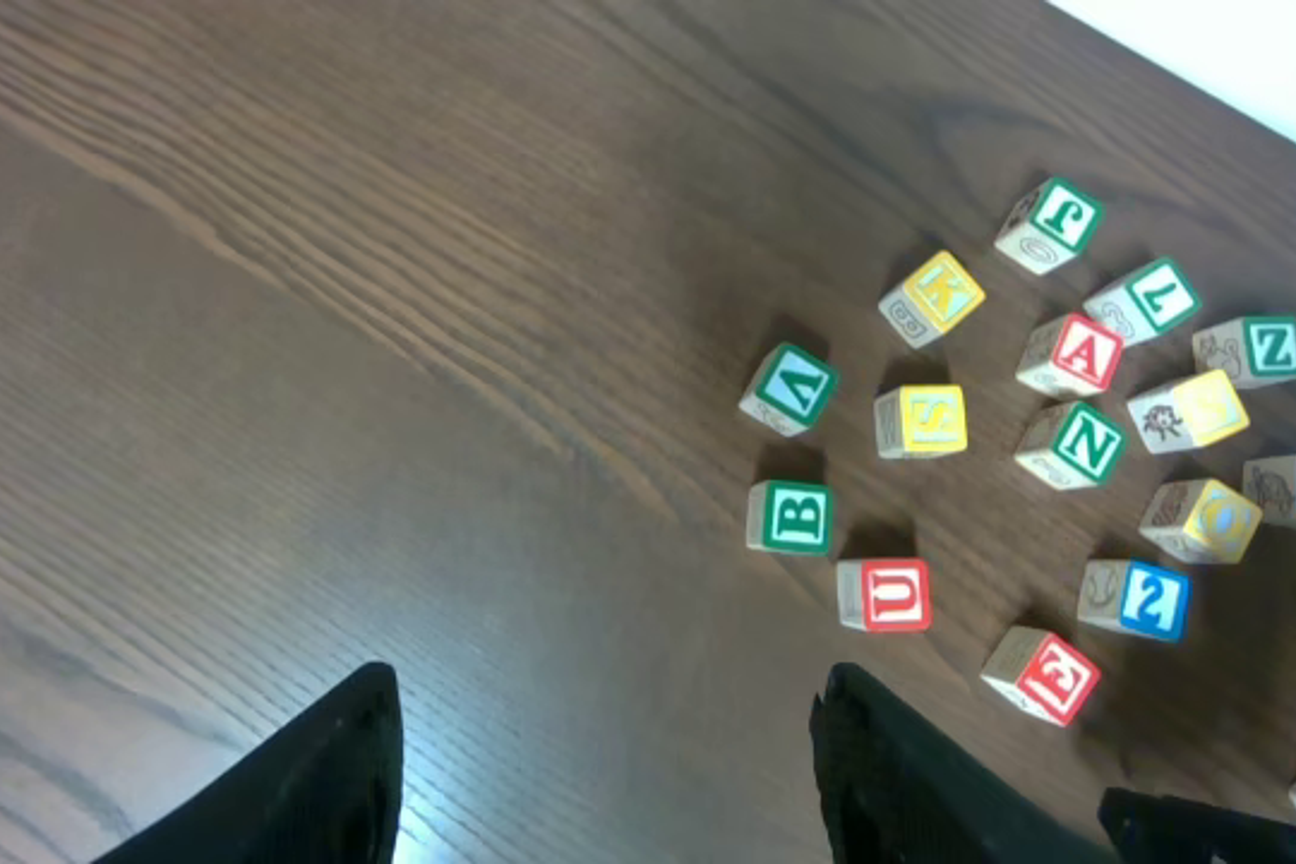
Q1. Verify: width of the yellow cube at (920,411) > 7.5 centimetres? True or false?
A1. False

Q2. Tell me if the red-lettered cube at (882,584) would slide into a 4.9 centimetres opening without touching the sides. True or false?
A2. True

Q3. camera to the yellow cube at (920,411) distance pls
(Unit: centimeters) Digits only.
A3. 35.4

